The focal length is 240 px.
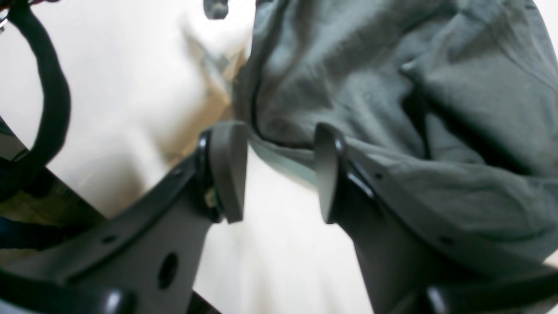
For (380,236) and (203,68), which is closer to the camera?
(380,236)

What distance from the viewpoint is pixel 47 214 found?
90.9 cm

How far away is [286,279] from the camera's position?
181 mm

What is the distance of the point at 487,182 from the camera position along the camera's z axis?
0.14 m

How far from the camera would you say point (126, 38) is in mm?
228

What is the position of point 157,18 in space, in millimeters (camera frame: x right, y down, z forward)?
(-119, -135, 232)

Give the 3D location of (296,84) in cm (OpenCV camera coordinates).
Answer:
(1.3, -6.0, 19.5)

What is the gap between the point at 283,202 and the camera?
0.634ft

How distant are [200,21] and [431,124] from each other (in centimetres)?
22.3

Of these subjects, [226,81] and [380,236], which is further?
[226,81]

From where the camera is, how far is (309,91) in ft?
0.64

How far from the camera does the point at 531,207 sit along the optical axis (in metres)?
0.14

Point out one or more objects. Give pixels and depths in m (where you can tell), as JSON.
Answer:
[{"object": "t-shirt", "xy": [435, 109], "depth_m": 0.182}, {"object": "table", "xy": [279, 261], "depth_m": 0.184}, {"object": "black cable", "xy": [56, 100]}]

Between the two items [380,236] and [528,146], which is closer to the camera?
[380,236]

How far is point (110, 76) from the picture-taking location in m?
0.22

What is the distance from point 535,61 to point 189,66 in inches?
11.26

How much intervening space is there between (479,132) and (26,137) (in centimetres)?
37.7

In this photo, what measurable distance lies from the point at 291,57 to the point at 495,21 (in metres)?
0.16
